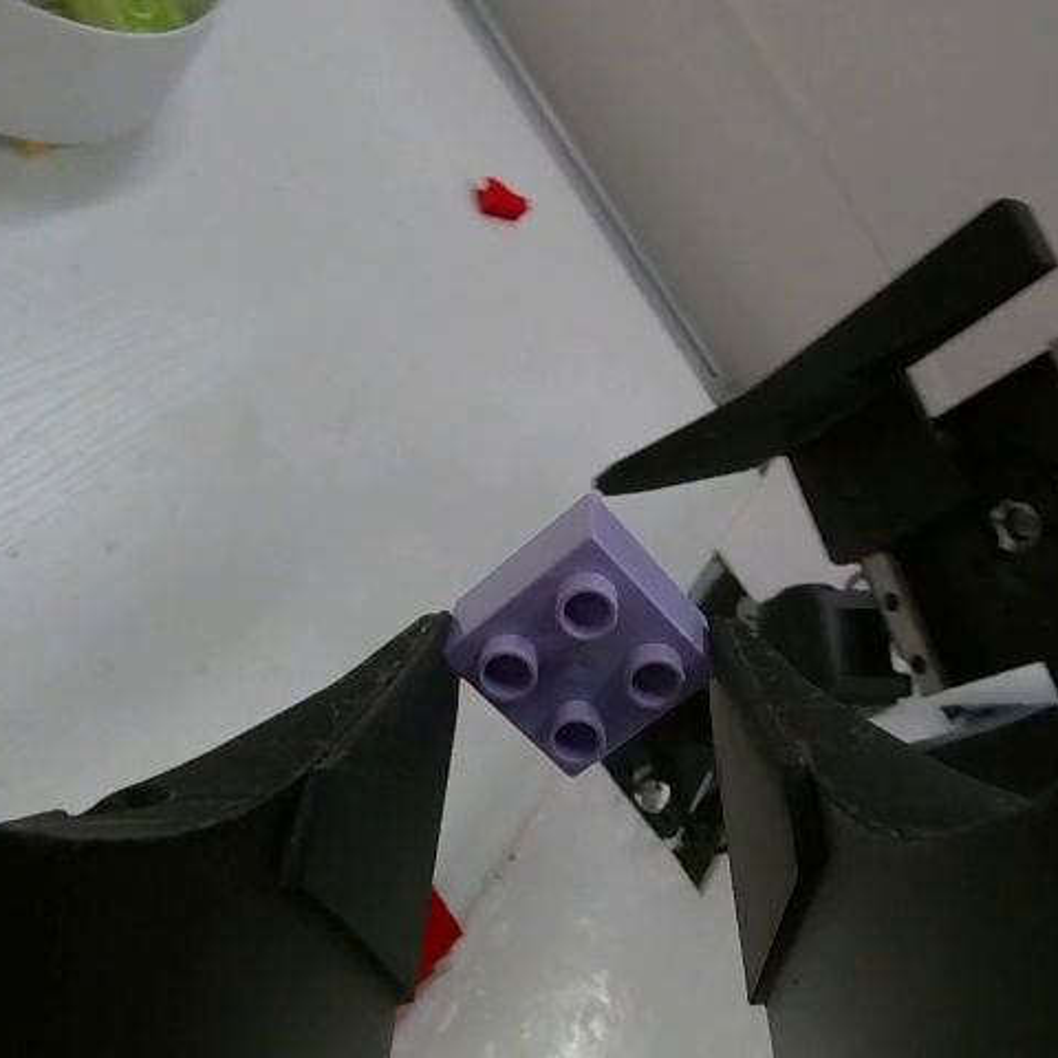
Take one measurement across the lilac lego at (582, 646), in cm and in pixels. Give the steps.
Physical size ≈ 3.5 cm
Edges: (510, 560), (648, 723)
Size in pixels = sqrt((648 - 510)^2 + (723 - 560)^2) = 214 px
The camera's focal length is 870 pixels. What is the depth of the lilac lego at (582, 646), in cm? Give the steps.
Depth = focal length * physical size / size in pixels = 870 * 3.5 / 214 = 14.2 cm
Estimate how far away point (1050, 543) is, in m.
0.219
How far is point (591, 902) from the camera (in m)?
0.482
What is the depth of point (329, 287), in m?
0.478
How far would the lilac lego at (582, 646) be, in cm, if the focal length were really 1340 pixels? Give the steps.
Depth = focal length * physical size / size in pixels = 1340 * 3.5 / 214 = 21.9 cm
